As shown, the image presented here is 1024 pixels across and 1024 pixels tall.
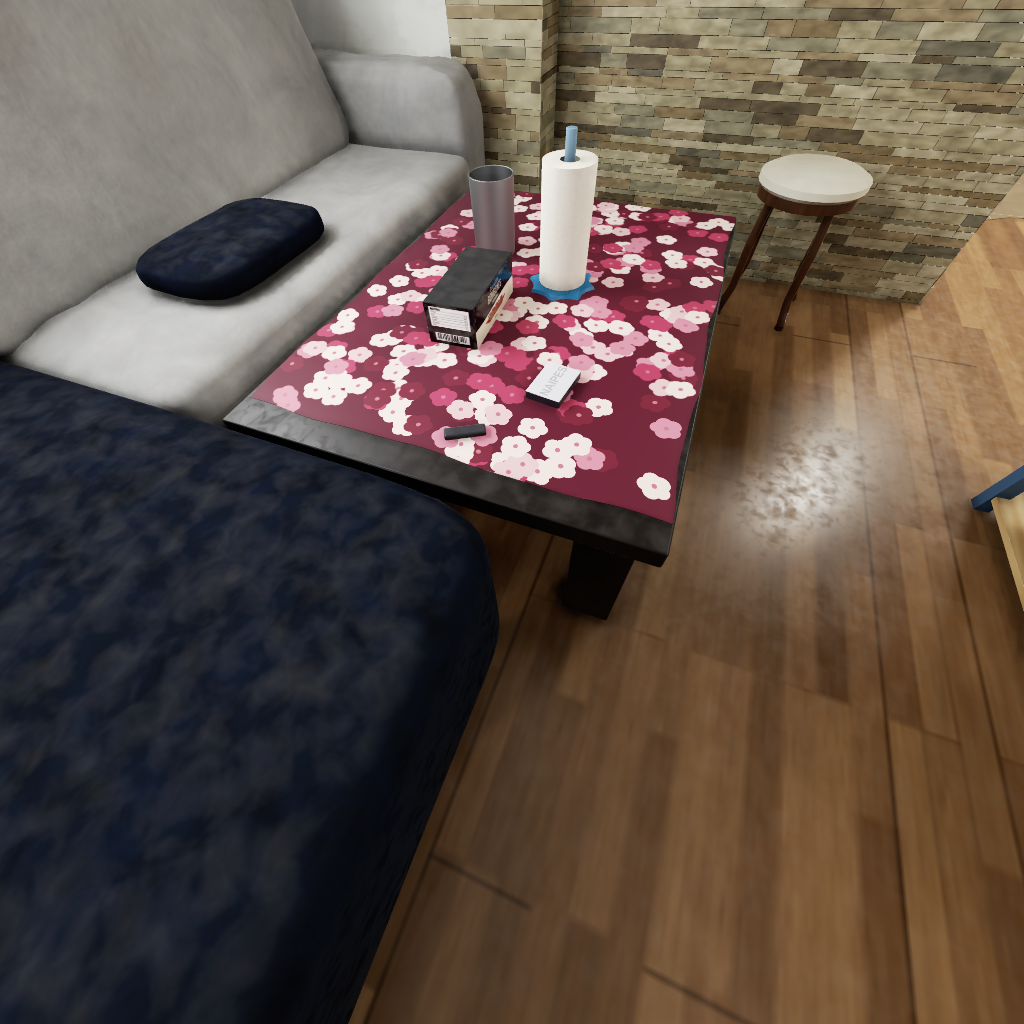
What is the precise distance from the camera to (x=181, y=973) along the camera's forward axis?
343mm

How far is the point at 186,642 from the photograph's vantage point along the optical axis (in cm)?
49.2

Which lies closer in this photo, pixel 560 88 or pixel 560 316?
pixel 560 316

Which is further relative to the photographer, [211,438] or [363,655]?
[211,438]

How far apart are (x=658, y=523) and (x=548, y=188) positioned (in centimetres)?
70.6

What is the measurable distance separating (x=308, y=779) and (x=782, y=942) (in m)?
0.81

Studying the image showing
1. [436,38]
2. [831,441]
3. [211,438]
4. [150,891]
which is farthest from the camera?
[436,38]

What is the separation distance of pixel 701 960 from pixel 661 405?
0.92 m

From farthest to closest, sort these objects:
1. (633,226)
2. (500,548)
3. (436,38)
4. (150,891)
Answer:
(436,38) → (633,226) → (500,548) → (150,891)

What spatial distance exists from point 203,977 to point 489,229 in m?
1.30

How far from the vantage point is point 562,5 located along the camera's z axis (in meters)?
1.35

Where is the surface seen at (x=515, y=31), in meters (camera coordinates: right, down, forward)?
(0.011, -1.535, 1.320)

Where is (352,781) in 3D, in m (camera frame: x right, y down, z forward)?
(-0.164, 0.277, 0.425)

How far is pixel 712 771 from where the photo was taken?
797 mm

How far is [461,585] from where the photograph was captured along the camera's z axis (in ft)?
1.81

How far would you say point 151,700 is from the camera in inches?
18.05

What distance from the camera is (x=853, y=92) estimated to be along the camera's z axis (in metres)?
1.27

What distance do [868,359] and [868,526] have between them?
0.76m

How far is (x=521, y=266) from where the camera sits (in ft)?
3.50

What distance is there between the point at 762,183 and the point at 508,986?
2.08 m

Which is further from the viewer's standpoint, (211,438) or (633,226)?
(633,226)

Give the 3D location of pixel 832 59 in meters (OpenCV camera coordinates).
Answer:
(0.963, -1.360, 1.241)

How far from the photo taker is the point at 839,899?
69.1cm
